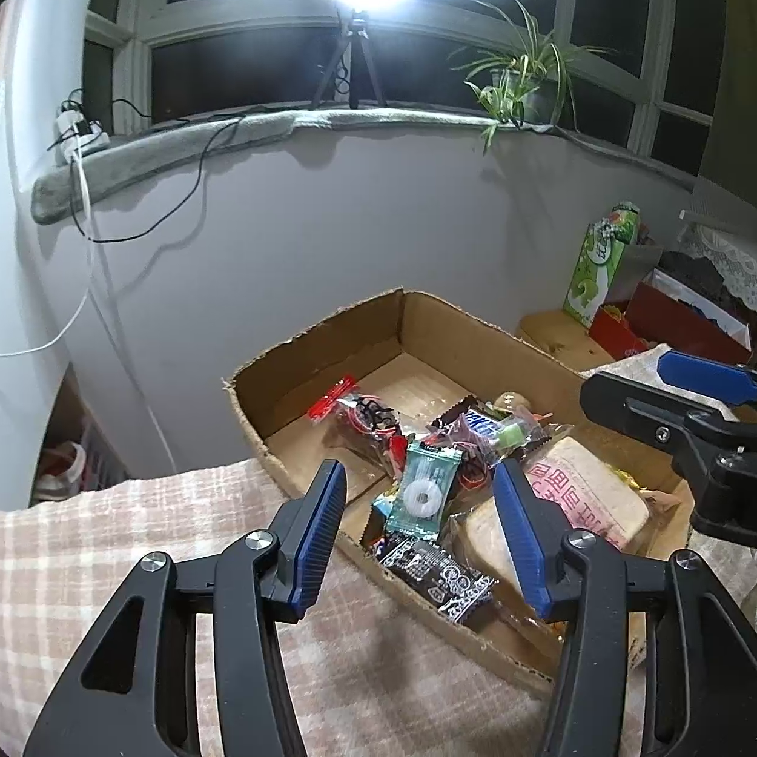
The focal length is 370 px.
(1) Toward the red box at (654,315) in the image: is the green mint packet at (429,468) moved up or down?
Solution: Up.
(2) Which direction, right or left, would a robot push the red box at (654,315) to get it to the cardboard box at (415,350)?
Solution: Left.
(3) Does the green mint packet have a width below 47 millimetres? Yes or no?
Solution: Yes.
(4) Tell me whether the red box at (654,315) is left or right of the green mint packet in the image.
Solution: Right.
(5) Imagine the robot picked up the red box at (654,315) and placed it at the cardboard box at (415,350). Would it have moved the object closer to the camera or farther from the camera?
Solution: Closer.
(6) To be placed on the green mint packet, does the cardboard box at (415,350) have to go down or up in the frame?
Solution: Down.
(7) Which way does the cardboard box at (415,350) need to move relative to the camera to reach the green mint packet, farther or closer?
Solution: Closer.
